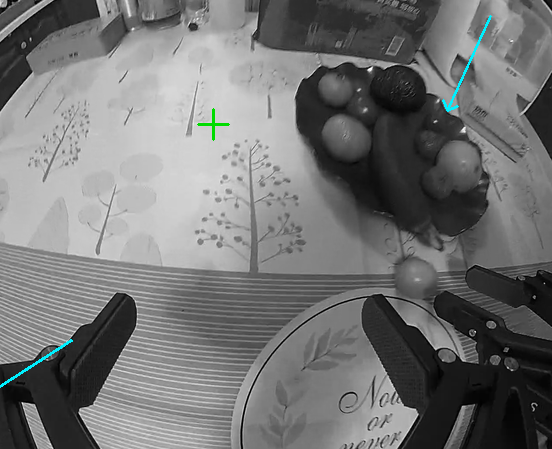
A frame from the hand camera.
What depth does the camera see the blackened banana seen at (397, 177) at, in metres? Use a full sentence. From the look of it, the blackened banana seen at (397, 177) is 0.190m from the camera.
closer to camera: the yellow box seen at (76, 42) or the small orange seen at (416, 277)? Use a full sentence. From the camera's viewpoint, the closer of the yellow box seen at (76, 42) and the small orange seen at (416, 277) is the small orange.
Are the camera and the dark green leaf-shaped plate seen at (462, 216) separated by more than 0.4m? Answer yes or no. no
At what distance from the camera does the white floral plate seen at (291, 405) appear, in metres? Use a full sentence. From the lens, the white floral plate seen at (291, 405) is about 0.154m away.
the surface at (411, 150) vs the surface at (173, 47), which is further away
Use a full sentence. Of the two, the surface at (411, 150) and the surface at (173, 47), the farther is the surface at (173, 47).
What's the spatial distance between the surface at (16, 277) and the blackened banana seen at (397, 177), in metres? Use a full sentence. The distance from the surface at (16, 277) to the blackened banana seen at (397, 177) is 0.340m.
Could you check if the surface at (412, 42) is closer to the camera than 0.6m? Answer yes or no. yes
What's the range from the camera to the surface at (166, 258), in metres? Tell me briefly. The surface at (166, 258) sits 0.189m from the camera.
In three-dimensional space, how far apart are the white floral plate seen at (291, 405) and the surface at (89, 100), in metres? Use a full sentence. The distance separating the white floral plate seen at (291, 405) and the surface at (89, 100) is roughly 0.392m.
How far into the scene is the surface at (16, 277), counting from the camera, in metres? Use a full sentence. The surface at (16, 277) has a depth from the camera of 0.156m.
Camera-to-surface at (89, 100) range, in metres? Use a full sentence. Relative to the camera, the surface at (89, 100) sits at a depth of 0.260m.
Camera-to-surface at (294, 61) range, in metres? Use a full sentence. The z-distance from the camera to the surface at (294, 61) is 0.327m.
